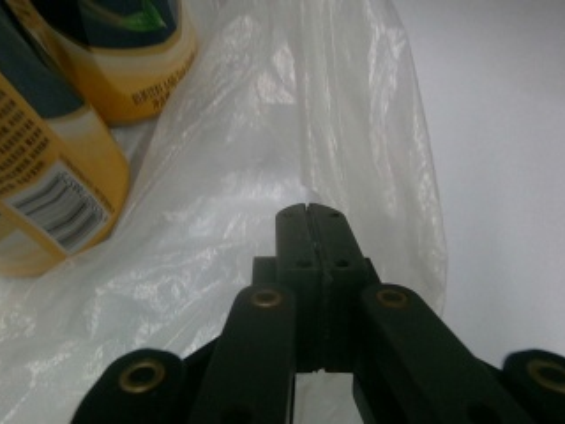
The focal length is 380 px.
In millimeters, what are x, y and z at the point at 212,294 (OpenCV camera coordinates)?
(-20, 23, 108)

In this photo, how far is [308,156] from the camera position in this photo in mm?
141

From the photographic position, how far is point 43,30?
11.0 centimetres

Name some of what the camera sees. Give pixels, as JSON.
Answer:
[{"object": "clear plastic bag", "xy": [267, 175]}]

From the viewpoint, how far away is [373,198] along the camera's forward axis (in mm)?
136

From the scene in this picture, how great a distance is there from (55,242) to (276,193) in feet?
0.227

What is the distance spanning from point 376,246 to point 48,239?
10.0 cm

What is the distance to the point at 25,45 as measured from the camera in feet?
0.276

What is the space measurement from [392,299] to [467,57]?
0.149 meters

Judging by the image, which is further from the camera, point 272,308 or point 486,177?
point 486,177

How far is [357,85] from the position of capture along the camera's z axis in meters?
0.163

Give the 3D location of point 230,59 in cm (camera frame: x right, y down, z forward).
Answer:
(-2.2, -6.4, 16.0)

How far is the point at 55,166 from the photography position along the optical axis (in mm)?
96

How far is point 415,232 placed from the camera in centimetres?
12.8

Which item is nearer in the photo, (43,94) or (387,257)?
(43,94)

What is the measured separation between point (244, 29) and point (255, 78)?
0.077 ft

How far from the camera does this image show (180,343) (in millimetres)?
98

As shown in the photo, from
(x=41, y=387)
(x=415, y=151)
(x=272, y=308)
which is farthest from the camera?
(x=415, y=151)
